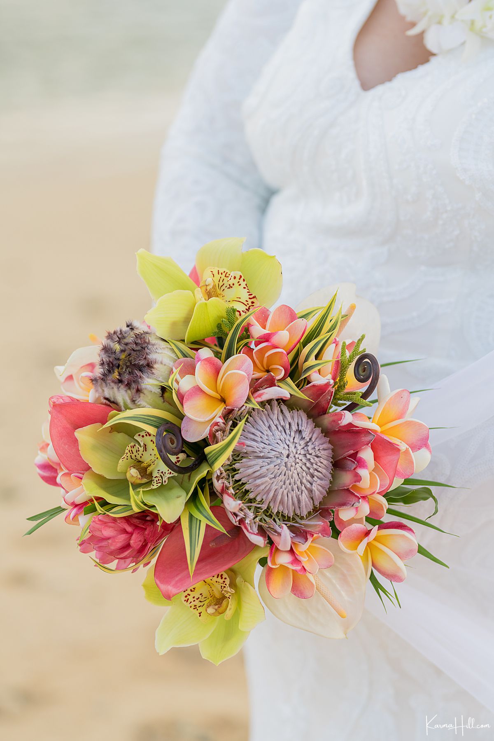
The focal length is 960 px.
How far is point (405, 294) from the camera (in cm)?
95.8
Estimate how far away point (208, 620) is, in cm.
71.8
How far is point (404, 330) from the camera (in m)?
0.958
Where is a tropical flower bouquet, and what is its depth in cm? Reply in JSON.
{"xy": [236, 456], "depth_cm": 68.0}
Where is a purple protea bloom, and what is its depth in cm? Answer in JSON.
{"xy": [283, 461], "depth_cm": 67.2}
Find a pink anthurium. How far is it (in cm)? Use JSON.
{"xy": [207, 559], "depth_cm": 70.5}
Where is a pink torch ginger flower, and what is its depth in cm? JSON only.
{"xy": [124, 538], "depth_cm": 67.9}
